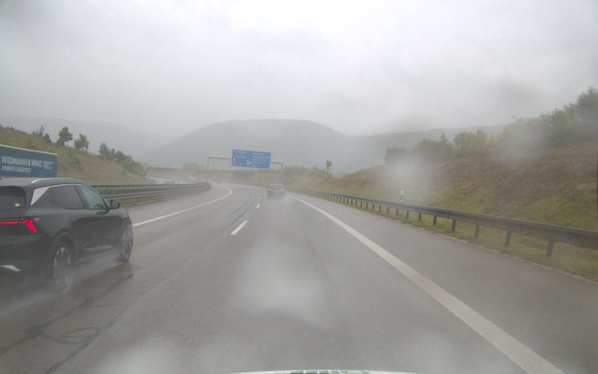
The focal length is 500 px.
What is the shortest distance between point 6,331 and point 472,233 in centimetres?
1438

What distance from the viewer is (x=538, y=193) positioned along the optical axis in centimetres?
2040

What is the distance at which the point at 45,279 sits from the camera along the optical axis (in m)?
6.31

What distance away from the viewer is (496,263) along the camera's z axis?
32.3 ft

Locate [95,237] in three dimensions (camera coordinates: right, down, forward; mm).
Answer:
(-3322, 814, 7997)

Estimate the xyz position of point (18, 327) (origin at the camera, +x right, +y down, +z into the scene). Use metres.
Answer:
(-3.01, 1.44, 5.31)

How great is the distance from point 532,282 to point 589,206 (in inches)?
394

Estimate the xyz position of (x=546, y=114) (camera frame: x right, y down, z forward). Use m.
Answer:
(14.40, -3.95, 29.89)

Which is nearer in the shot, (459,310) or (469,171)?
(459,310)

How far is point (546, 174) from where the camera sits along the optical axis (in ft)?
73.6

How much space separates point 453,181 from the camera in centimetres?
3271

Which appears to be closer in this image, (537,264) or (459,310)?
(459,310)

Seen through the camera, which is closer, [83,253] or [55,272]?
[55,272]

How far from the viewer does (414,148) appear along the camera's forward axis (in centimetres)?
5239

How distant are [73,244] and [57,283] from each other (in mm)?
699

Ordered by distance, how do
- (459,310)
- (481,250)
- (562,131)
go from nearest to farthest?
(459,310) → (481,250) → (562,131)

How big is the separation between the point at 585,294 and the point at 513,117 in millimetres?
27054

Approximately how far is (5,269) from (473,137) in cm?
3943

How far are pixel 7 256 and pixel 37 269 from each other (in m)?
1.00

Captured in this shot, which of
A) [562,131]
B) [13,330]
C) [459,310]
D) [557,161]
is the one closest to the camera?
[13,330]

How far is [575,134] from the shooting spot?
25.0 metres

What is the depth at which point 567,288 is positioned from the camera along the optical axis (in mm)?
7507

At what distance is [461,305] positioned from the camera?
638 cm
